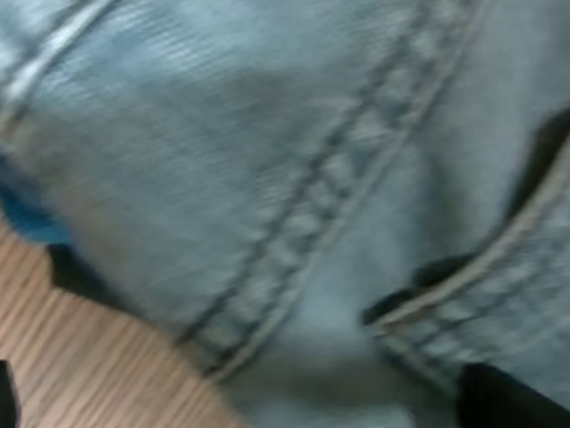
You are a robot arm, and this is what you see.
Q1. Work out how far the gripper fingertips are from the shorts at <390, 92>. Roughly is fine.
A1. ~6 cm

